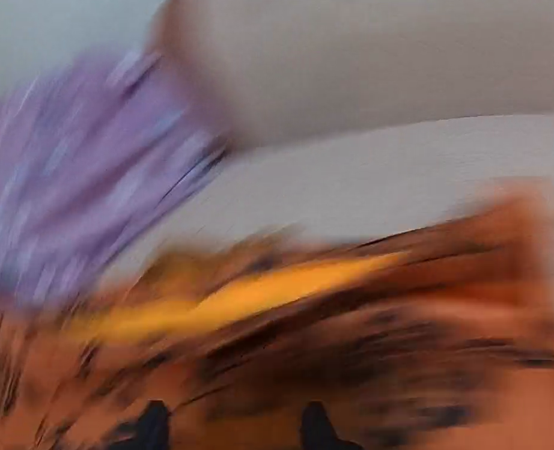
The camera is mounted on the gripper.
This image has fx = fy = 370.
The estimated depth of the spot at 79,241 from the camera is 37.1 cm.
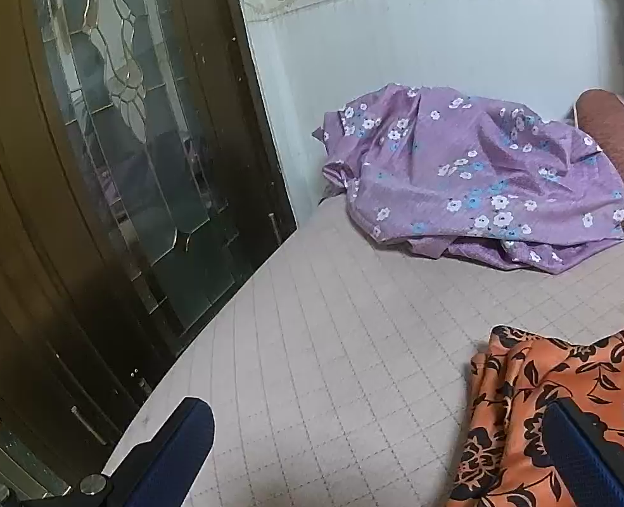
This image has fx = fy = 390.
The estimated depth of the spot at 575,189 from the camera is 51.4 cm.
